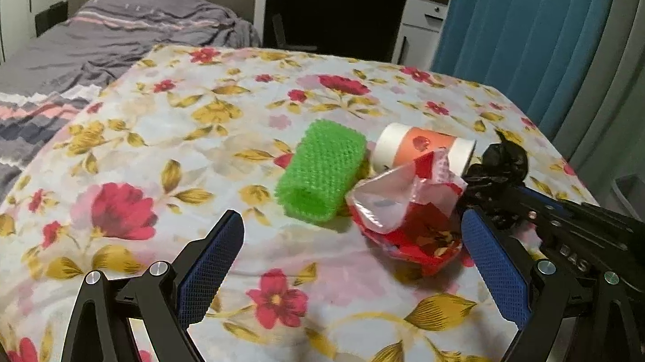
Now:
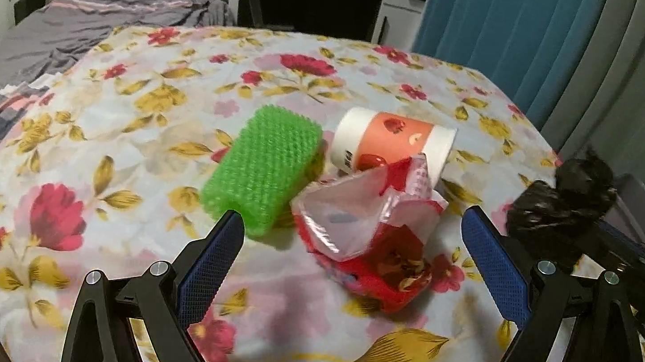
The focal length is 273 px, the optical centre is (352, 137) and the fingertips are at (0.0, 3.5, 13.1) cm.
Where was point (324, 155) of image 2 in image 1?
[368, 161]
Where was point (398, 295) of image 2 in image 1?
[434, 260]
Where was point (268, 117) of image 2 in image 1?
[322, 128]
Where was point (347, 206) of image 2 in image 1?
[387, 194]
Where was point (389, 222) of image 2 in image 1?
[417, 201]
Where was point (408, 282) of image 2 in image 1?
[442, 251]
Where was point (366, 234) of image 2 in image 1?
[401, 212]
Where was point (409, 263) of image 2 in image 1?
[440, 235]
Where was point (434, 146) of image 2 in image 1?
[457, 153]
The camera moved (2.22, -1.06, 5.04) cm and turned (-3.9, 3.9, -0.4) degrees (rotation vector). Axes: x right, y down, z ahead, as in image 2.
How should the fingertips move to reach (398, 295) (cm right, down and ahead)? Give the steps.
In image 1: (434, 260)
Lens distortion: too large to triangulate
Depth ≈ 11.8 cm
Right of the camera ≈ 2.3 cm
Down from the camera ≈ 7.9 cm
Offset = (right, down, depth) − fingertips = (2.3, 7.9, 11.8) − (0.0, 3.5, 13.1) = (2.3, 4.4, -1.3) cm
Would closing now pinch that exact spot? no
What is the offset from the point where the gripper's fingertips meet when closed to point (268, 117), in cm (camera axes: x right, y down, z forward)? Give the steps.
In image 1: (322, 128)
Lens distortion: too large to triangulate
Depth ≈ 22.0 cm
Right of the camera ≈ -7.1 cm
Down from the camera ≈ -1.6 cm
Offset = (right, down, depth) − fingertips = (-7.1, -1.6, 22.0) − (0.0, 3.5, 13.1) = (-7.1, -5.1, 8.9) cm
Would closing now pinch that exact spot? no
